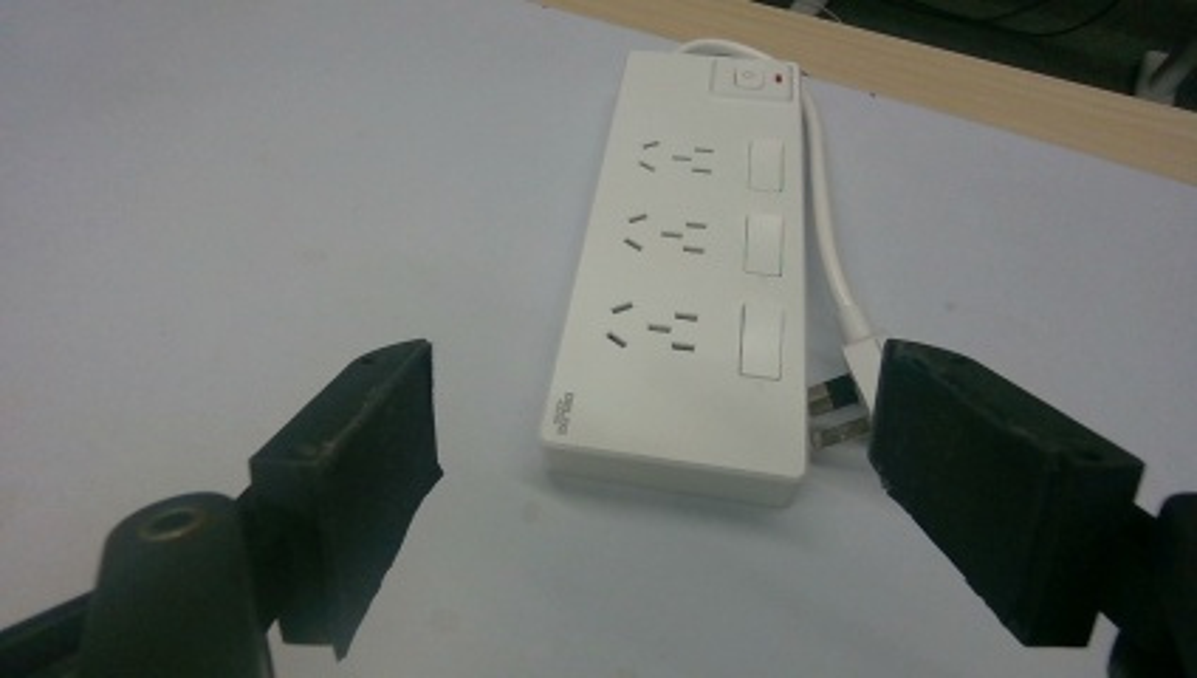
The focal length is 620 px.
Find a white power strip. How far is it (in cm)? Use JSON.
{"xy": [676, 413], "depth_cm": 19.9}
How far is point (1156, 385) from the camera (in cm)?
22.8
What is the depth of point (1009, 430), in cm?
7.1
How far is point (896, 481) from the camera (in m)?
0.09
